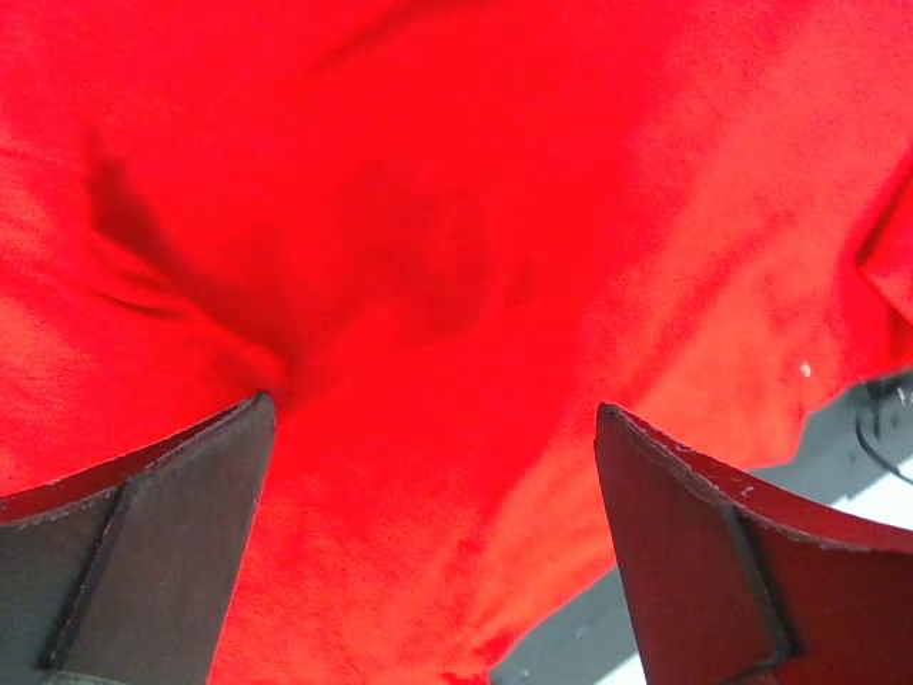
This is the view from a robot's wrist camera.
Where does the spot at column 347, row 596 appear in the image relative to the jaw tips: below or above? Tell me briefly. In the image, the spot at column 347, row 596 is below the jaw tips.
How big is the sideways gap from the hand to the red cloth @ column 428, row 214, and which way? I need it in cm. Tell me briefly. 0.2 centimeters left, roughly.
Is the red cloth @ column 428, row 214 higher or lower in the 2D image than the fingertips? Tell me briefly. In the 2D image, the red cloth @ column 428, row 214 appears higher than the fingertips.
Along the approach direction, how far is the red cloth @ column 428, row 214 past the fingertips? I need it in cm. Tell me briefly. About 5.1 centimeters along the axis.
